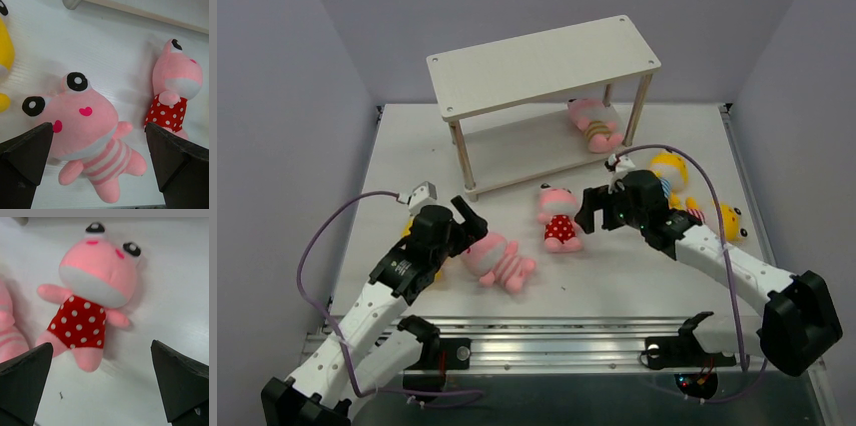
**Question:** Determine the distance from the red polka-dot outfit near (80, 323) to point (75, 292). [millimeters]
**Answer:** About 41 millimeters.

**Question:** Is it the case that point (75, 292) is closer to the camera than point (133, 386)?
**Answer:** Yes.

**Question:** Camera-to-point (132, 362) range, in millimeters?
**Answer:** About 266 millimeters.

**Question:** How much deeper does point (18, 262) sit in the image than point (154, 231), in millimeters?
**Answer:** About 83 millimeters.

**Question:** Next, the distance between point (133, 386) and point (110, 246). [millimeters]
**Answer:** About 203 millimeters.

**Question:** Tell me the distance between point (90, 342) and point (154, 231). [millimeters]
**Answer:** About 200 millimeters.

